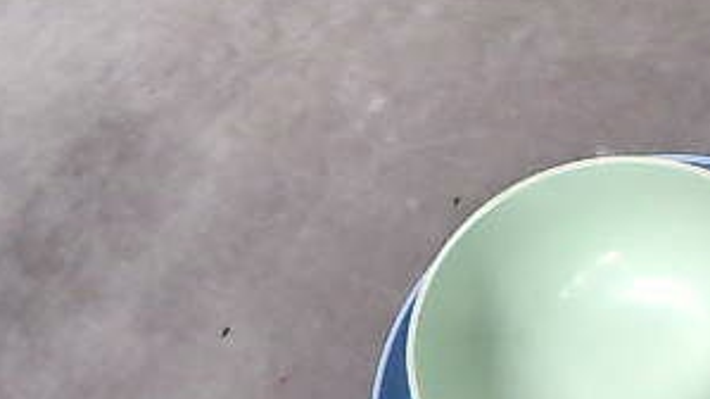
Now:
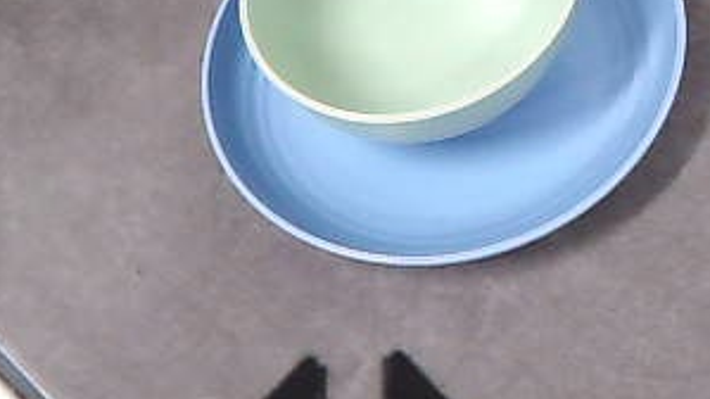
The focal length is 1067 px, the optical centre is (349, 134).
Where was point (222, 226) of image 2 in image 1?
out of view
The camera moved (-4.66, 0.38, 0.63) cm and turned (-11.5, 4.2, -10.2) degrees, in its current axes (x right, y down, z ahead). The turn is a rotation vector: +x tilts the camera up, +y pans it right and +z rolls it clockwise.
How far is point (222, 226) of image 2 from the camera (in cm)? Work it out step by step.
Same point in image 1: out of view, so can't triangulate
Depth by eye ≈ 45.0 cm
